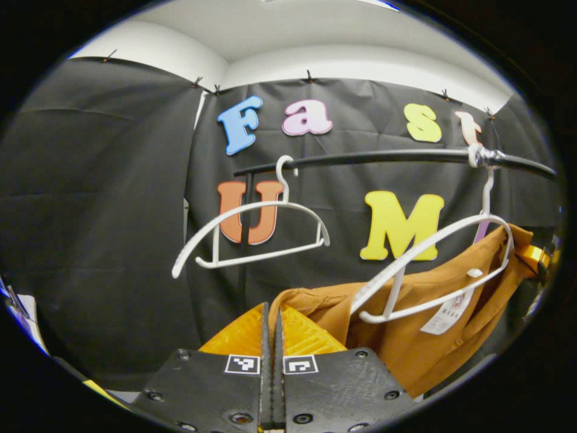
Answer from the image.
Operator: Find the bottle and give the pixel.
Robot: I don't see the bottle anywhere in the frame.
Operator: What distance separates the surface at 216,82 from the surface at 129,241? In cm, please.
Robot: Just about 116.9cm.
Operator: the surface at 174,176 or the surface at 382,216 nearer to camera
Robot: The surface at 382,216 is closest.
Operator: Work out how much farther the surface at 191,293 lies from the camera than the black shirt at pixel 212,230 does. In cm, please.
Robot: I don't see the black shirt anywhere in the frame.
